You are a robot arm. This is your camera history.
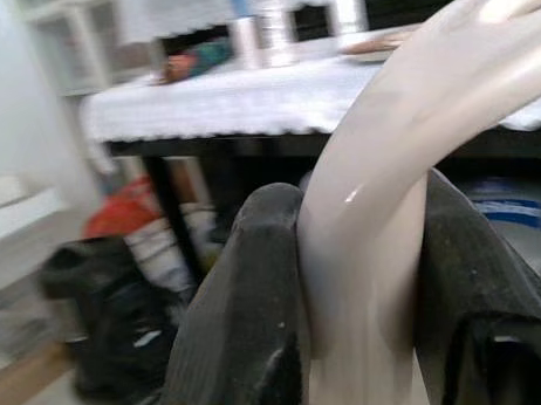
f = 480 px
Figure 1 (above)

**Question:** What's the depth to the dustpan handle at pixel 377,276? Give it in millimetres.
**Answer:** ~67 mm

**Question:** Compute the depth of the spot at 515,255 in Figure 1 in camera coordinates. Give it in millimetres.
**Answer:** ~62 mm

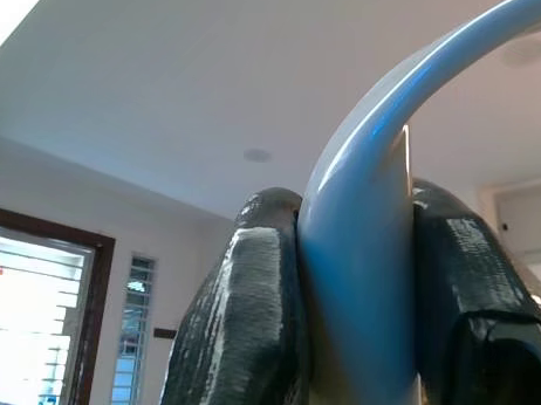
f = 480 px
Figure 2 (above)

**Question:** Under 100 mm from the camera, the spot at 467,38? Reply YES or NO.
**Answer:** YES

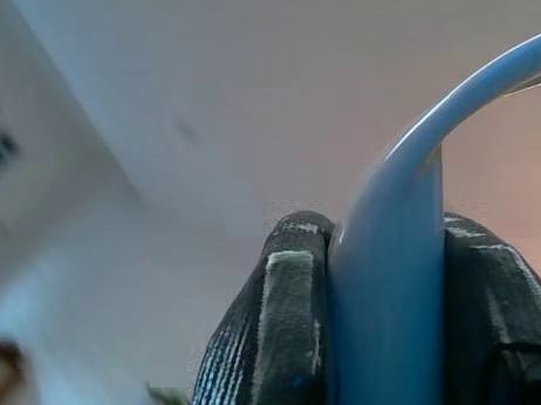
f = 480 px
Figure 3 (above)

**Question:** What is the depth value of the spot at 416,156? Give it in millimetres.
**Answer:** ~69 mm

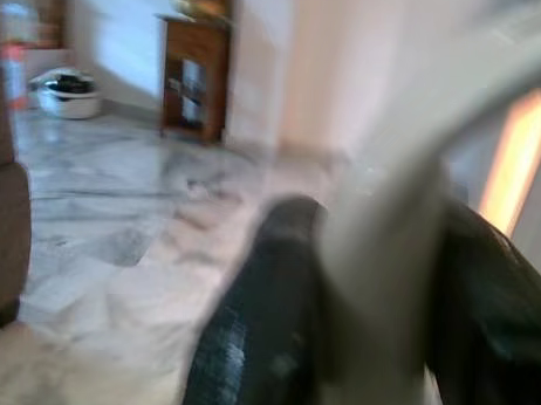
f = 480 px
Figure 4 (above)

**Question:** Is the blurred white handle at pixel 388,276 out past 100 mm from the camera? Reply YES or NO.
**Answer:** NO

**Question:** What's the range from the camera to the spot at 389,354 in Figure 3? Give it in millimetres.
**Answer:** ~71 mm

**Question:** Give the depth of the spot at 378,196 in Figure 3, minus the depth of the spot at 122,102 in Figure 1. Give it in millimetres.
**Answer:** -994 mm

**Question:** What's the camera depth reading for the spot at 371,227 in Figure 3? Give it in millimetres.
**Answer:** ~70 mm

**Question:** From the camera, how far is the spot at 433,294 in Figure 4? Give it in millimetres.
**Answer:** ~70 mm

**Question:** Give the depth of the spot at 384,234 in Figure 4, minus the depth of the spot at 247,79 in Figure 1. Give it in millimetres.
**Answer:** -792 mm

